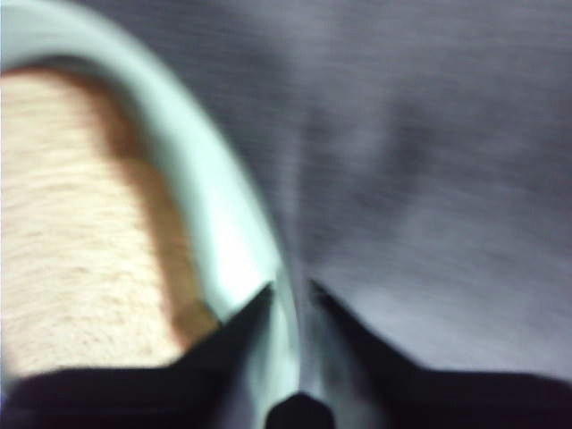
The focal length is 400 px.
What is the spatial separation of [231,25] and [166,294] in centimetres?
9.3

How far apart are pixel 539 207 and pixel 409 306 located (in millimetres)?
50

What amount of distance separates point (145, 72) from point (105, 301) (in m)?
0.087

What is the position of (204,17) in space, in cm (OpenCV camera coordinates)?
(-2.8, -6.2, 12.8)

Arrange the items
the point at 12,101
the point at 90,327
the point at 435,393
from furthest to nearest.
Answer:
the point at 90,327
the point at 12,101
the point at 435,393

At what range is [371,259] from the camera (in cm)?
13.4

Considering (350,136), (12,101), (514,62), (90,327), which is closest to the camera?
(514,62)

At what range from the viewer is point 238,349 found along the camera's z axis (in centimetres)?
8.6

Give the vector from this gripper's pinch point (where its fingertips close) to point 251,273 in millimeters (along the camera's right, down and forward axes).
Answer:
(-15, -4, 16)

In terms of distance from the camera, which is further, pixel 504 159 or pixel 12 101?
pixel 12 101

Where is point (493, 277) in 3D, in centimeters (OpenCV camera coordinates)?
(6.0, 1.9, 12.1)

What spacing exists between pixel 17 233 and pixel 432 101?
6.42 inches

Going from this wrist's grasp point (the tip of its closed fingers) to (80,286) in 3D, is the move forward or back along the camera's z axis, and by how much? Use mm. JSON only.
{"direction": "forward", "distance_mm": 25}

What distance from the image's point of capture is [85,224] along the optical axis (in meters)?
0.147

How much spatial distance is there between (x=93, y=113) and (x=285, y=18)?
71 millimetres

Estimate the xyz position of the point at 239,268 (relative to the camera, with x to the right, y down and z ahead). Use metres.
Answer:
(-0.020, 0.021, 0.150)

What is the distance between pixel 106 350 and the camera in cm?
16.5

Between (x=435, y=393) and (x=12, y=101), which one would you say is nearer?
(x=435, y=393)

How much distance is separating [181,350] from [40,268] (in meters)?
0.071

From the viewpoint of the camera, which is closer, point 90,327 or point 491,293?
point 491,293

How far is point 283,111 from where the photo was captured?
0.420ft

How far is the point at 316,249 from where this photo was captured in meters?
0.141

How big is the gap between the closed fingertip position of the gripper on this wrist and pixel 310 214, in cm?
2.6

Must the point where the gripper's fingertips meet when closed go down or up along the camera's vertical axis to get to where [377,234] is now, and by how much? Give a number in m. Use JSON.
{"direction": "up", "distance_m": 0.019}

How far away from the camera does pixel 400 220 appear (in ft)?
0.413

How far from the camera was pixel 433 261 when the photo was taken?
127 mm

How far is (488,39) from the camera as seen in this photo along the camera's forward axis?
10.1 centimetres
